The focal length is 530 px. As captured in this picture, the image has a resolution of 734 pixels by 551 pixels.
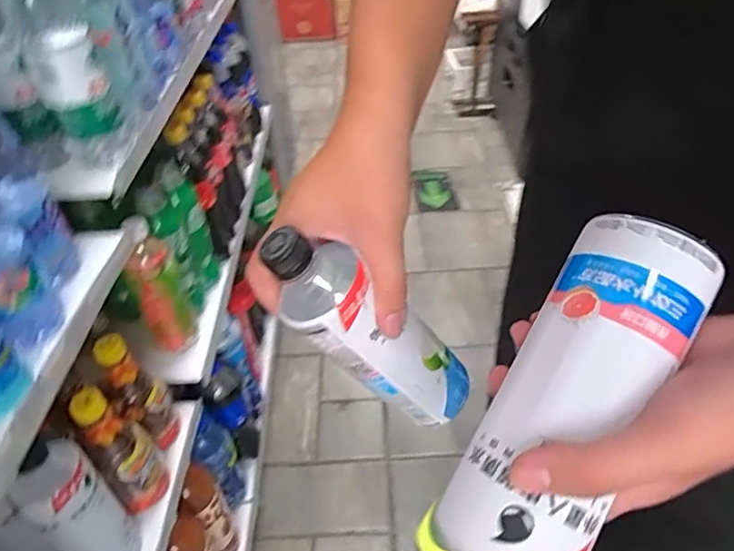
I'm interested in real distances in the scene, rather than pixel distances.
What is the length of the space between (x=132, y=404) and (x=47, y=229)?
255 millimetres

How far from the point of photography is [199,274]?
82.9cm

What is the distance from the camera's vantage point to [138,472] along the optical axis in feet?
1.951

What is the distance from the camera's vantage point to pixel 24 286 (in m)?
0.412

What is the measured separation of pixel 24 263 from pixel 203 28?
66.6 centimetres

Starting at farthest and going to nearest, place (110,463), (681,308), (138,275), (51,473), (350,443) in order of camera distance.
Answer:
(350,443), (138,275), (110,463), (51,473), (681,308)

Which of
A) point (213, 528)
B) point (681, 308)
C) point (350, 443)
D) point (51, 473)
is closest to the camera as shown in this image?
point (681, 308)

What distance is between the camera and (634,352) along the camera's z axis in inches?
9.20

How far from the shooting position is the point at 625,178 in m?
0.420

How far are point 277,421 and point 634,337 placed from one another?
3.445 feet

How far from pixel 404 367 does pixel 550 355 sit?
0.468 feet

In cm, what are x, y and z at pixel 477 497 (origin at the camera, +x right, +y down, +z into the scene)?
(5.0, 10.0, 23.7)

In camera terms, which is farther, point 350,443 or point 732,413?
point 350,443

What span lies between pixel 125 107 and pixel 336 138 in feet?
1.200

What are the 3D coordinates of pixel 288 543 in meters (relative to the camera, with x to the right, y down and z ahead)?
(-0.147, 0.503, 0.988)

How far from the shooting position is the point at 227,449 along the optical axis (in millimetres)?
877

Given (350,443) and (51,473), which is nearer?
(51,473)

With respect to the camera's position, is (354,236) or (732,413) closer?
(732,413)

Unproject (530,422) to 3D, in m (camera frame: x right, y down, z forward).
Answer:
(0.073, 0.065, 0.234)

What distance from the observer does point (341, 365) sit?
4.386 ft

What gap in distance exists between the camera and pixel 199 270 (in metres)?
0.827

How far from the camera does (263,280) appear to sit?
1.135 ft

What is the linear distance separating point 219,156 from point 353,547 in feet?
2.475
